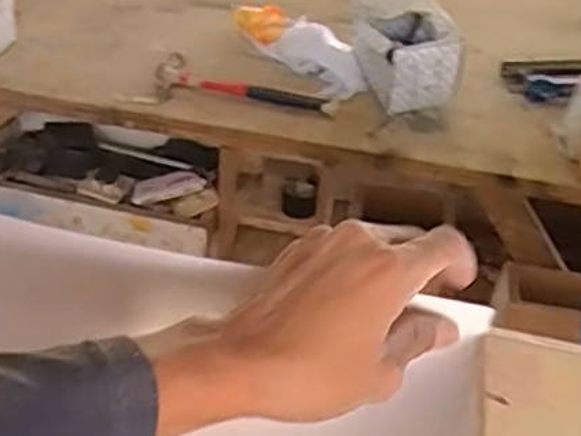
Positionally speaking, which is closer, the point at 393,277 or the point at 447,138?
the point at 393,277

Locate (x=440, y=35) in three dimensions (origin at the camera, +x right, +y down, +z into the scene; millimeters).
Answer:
(229, -281, 1281)

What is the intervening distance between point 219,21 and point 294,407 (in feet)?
4.409

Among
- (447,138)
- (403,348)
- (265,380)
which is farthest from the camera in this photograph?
(447,138)

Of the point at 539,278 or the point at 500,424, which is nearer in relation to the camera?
the point at 500,424

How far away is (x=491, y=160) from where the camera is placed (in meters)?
1.230

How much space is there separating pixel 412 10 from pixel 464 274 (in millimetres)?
947

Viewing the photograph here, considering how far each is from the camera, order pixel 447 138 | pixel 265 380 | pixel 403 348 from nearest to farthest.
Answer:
pixel 265 380, pixel 403 348, pixel 447 138

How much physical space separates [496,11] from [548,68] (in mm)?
253

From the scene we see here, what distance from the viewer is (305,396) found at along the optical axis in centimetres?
35.2

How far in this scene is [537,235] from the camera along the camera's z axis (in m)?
1.403

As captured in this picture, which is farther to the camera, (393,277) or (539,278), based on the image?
(539,278)

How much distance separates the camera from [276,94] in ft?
4.359

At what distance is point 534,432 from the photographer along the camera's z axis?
365mm

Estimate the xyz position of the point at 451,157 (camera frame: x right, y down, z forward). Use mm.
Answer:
(241, -89, 1234)

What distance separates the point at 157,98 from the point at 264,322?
1.008m

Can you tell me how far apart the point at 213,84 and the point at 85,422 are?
3.467 ft

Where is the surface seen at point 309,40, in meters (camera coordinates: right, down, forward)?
(0.029, -0.312, 1.437)

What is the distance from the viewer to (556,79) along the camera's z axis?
1413 millimetres

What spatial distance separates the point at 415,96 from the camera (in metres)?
1.321

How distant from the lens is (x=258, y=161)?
54.00 inches

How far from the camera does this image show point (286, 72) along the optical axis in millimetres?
1345

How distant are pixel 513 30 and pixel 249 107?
1.875 ft
